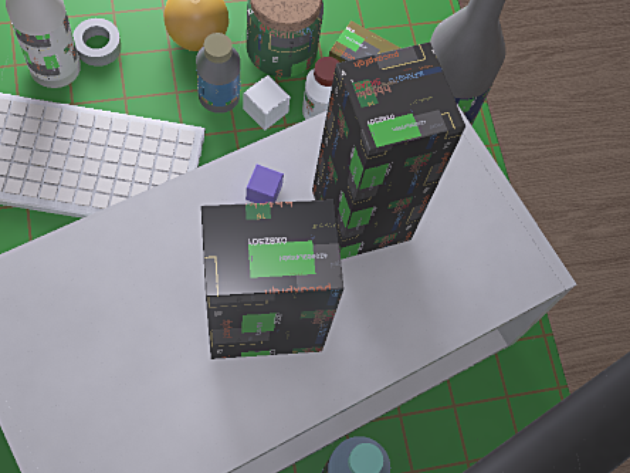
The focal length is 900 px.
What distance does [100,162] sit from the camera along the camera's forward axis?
3.312 feet

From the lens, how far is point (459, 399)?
0.957m

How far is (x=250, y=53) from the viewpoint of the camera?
3.540ft

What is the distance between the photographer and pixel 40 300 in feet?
2.494

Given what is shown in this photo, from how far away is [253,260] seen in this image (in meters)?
0.617

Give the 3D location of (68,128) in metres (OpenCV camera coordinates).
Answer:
(-0.275, -0.120, 1.022)

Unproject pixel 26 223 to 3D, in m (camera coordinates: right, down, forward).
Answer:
(-0.315, -0.013, 0.992)

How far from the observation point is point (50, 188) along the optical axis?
39.08 inches

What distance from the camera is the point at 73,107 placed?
1036 mm

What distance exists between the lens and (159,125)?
3.391 ft

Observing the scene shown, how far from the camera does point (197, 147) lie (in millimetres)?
1031
